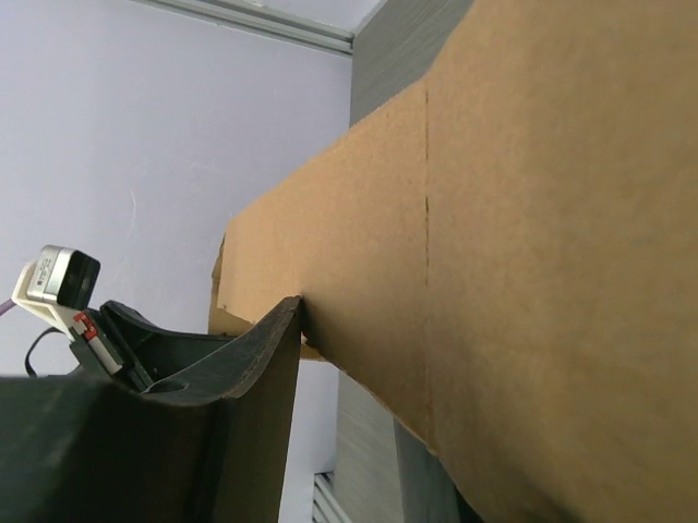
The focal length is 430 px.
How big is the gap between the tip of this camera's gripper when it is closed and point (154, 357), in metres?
0.207

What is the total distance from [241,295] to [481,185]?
0.654 feet

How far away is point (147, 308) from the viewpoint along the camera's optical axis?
0.603m

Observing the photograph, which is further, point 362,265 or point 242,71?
point 242,71

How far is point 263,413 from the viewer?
0.283 ft

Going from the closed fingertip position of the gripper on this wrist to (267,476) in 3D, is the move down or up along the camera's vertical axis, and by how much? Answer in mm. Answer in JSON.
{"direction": "down", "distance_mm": 29}

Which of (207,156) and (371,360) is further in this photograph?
(207,156)

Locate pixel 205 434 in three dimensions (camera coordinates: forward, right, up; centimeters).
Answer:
(5.3, -1.8, -2.2)

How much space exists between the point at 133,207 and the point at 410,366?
60.9 cm

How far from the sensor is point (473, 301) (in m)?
0.065

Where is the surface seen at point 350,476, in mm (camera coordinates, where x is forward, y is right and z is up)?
(588, 0, -299)

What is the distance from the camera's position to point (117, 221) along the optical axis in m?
0.587

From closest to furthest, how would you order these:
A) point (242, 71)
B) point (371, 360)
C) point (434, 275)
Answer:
point (434, 275)
point (371, 360)
point (242, 71)

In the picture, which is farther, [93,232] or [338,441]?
[338,441]

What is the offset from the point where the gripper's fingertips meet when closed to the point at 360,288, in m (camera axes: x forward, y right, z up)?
(-0.043, 0.005, 0.011)

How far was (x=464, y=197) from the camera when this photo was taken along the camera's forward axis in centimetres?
6.8

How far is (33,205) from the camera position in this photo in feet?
1.794

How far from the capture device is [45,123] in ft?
1.808

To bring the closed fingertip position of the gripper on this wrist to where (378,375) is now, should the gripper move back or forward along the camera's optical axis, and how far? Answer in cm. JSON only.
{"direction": "back", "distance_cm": 5.5}

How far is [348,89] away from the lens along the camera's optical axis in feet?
2.378

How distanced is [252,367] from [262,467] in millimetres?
20

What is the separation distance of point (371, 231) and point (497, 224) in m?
0.045

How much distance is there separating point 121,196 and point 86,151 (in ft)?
0.235

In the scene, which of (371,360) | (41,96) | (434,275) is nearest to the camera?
(434,275)

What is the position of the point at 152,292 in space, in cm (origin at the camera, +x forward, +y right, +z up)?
(60.7, -28.3, -4.5)

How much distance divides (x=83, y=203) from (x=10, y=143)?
4.21 inches

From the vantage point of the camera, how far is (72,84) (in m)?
0.563
